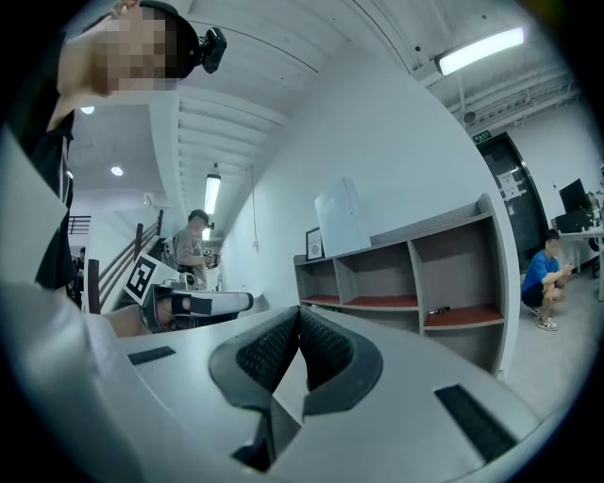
> Guess how far the spot at (256, 110) is from the lens. I need it in m. Format: JSON
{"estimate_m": 1.039}
> Guess how far the spot at (387, 141) is from the lens. I need it in m. Format: JSON
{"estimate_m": 0.519}
> Guess how far the board at (342, 217) is from the lens. I need it in m. Format: JSON
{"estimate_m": 0.599}
> Guess how far the spot at (287, 241) is from the lens. I need it in m. Format: JSON
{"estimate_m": 1.183}
> Guess how far the spot at (364, 134) is from the lens. I need it in m. Format: JSON
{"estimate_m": 0.606}
> Guess how far the spot at (390, 196) is from the lens. I need it in m. Format: JSON
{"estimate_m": 0.534}
